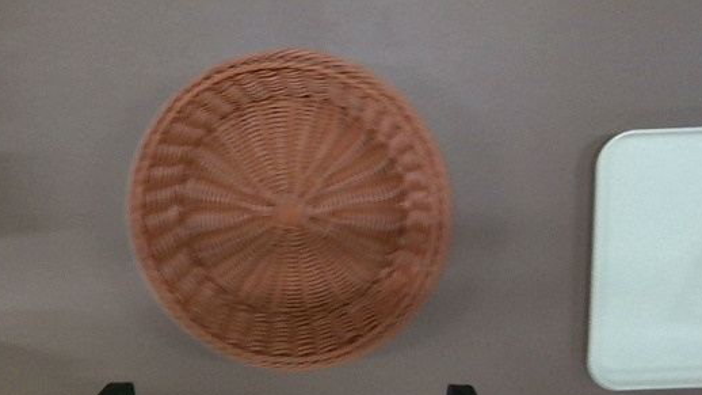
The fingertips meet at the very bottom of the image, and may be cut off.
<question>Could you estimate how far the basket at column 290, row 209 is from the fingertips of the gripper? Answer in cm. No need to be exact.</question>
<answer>36 centimetres</answer>
